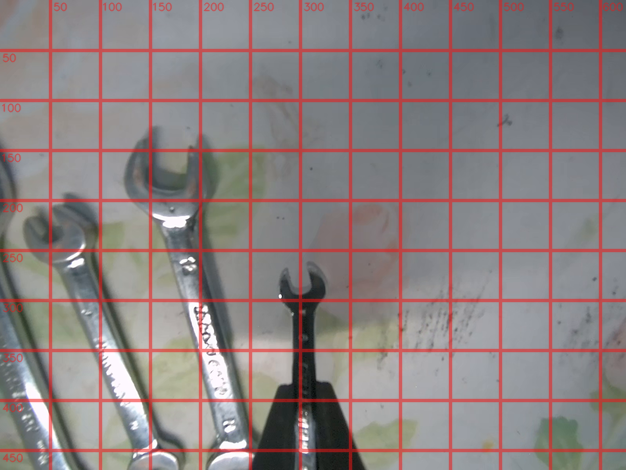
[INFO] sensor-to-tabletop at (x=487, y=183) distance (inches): 4
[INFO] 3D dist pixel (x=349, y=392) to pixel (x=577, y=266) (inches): 5
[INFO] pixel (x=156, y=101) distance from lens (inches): 3
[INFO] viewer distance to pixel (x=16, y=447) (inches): 4
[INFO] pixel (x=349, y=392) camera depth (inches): 5
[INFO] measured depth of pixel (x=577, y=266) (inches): 5
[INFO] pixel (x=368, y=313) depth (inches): 5
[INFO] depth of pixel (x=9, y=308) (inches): 4
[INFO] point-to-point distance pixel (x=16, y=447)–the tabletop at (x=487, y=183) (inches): 9
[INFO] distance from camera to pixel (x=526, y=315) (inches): 5
